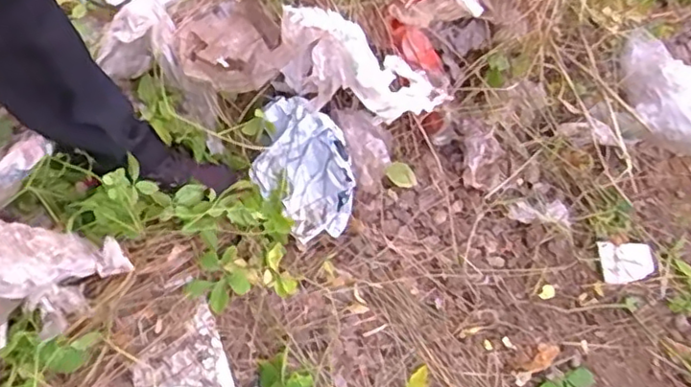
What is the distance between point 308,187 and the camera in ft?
2.997

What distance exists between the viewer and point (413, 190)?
975 millimetres

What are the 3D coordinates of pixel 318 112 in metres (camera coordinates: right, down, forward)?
(-0.039, -0.116, 0.886)

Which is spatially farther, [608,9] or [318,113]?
[608,9]

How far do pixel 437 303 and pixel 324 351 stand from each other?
18.2cm

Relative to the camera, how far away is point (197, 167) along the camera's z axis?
37.47 inches

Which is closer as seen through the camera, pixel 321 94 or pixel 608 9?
pixel 321 94

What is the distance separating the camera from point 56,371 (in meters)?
0.793

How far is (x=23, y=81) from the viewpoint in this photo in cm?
66.6

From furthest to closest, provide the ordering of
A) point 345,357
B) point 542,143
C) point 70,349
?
point 542,143, point 345,357, point 70,349

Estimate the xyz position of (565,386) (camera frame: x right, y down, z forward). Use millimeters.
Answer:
(319, 280, 899)

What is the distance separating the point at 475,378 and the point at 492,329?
0.262 ft

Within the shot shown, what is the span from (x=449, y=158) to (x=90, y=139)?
52.9 centimetres

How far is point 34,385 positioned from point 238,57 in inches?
19.58

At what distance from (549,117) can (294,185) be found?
41.6 cm

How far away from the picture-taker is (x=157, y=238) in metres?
0.874

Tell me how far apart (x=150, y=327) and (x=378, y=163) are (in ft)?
1.284

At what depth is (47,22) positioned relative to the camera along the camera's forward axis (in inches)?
26.95

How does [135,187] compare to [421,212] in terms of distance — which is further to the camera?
[421,212]

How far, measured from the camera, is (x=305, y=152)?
90.8 cm

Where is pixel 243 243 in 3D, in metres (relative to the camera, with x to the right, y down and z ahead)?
(-0.147, 0.073, 0.895)

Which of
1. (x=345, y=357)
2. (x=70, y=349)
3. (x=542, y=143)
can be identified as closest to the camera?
(x=70, y=349)

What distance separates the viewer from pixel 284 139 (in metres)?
0.912
